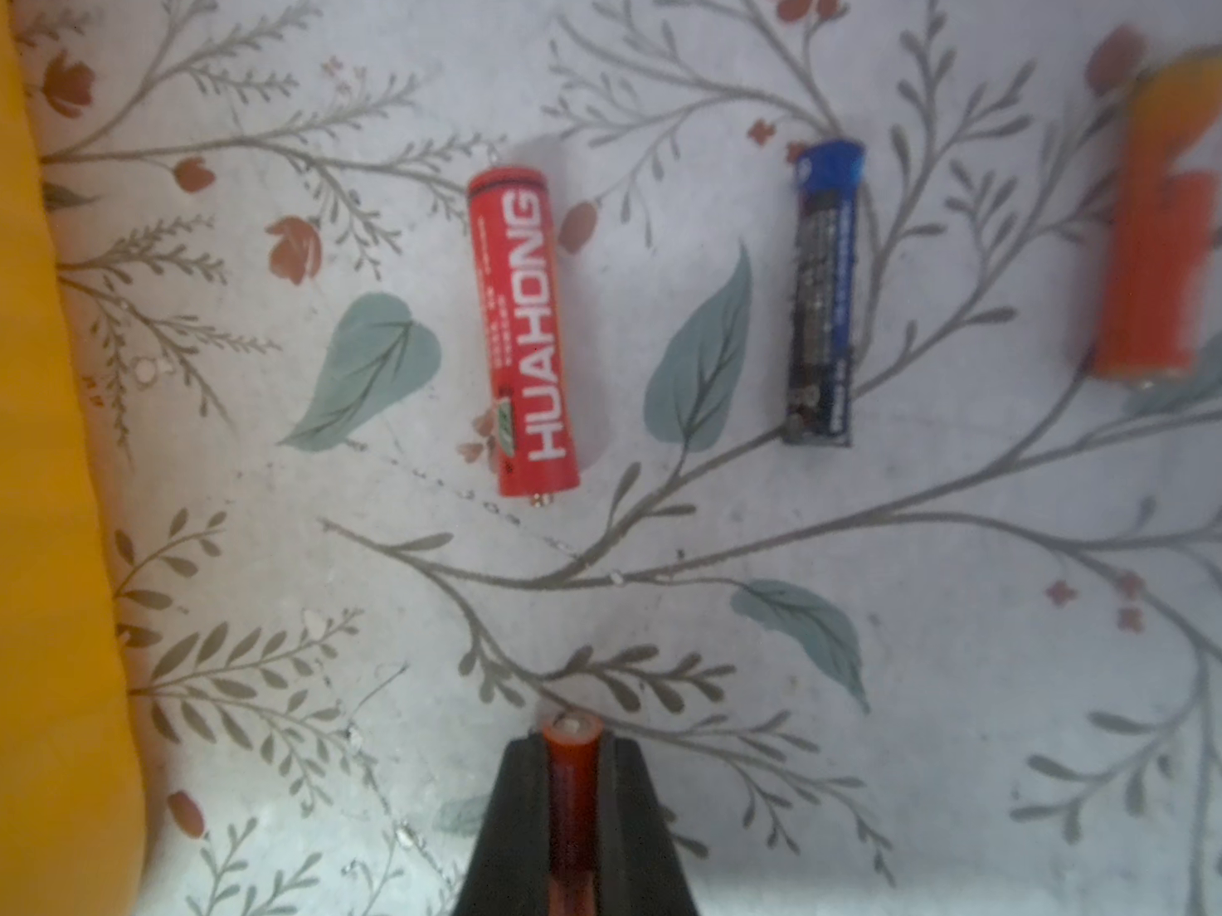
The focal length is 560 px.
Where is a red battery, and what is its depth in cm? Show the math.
Pixel: (508, 201)
Endpoints: (486, 339), (558, 331)
Size in the image = sqrt((558 - 486)**2 + (339 - 331)**2) = 72 px
True size ~ 1.1 cm
Depth = focal length * true size / size in the image = 560 * 1.1 / 72 = 8.6 cm
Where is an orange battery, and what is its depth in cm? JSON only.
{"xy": [1178, 100], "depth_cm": 7.8}
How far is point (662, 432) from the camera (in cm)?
9.7
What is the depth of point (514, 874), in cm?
6.6
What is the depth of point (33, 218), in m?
0.103
